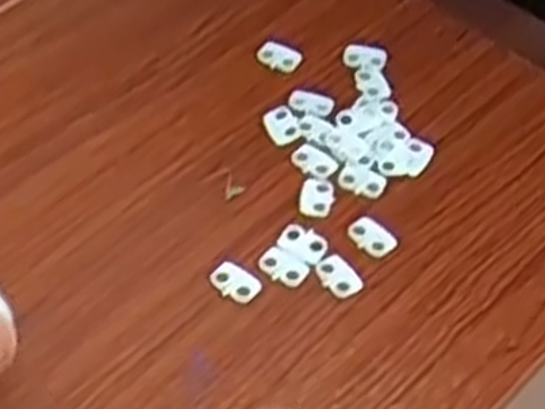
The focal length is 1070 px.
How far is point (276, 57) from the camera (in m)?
0.476
